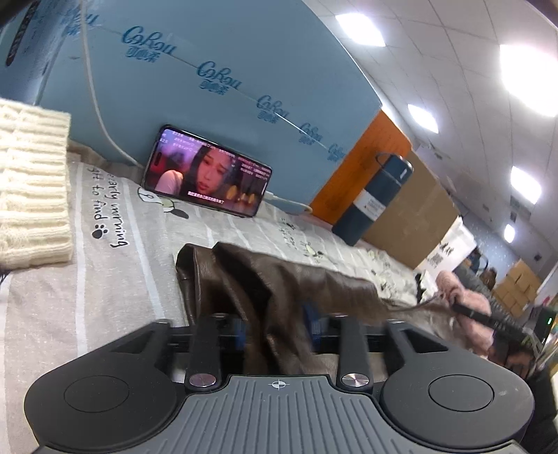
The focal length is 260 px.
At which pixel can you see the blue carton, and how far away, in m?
(209,70), 0.216 m

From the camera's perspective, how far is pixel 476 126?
2678 mm

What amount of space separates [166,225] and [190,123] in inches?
4.61

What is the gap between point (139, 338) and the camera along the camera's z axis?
0.076 metres

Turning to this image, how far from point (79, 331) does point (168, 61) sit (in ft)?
0.750

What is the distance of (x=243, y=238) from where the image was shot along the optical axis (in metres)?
0.283

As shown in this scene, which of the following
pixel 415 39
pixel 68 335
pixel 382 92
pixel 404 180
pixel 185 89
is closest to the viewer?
pixel 68 335

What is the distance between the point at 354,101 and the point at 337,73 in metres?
0.072

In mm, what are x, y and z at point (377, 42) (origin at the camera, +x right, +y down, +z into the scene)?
(1384, -2760, 2725)

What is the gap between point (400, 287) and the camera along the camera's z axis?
0.469 m

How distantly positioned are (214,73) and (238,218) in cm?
17.6

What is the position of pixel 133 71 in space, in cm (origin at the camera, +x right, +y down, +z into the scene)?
(-13.2, -15.0, 17.2)

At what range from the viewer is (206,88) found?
8.97 inches

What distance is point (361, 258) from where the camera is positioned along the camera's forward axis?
517mm

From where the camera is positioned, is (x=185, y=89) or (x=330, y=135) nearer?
(x=185, y=89)

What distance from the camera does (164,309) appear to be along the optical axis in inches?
5.40

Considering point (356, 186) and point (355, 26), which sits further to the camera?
point (355, 26)

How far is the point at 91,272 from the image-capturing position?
12.4 cm

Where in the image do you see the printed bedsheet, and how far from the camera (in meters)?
[115,251], 0.147 meters
